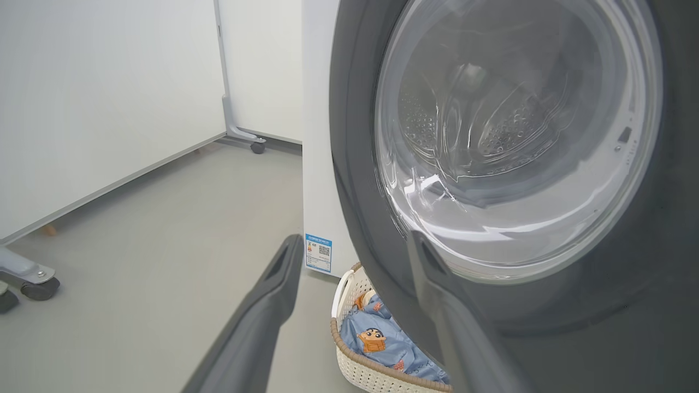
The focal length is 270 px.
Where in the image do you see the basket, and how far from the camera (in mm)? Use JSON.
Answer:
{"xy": [355, 365], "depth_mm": 415}

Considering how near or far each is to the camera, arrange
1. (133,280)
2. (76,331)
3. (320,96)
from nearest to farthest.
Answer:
(320,96), (76,331), (133,280)

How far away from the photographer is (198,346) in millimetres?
528

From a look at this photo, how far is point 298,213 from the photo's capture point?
0.932m

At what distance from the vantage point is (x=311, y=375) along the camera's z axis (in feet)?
1.662

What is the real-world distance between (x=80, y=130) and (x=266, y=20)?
0.726 m

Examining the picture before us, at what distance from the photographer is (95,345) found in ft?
1.659

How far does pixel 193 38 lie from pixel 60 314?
3.191 ft

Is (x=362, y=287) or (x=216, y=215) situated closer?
(x=362, y=287)

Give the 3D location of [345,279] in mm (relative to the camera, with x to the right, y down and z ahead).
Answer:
(-5, 131, 500)

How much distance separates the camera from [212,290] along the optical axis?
645 mm

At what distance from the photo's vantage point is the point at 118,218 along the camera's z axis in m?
0.822

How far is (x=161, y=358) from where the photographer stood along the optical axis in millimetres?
502

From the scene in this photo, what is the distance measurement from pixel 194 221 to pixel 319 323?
53.7cm

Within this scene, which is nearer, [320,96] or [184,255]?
[320,96]

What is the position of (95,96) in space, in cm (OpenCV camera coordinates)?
(-70.9, -31.8, 72.1)

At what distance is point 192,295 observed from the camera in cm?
62.7

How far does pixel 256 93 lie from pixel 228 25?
271 millimetres
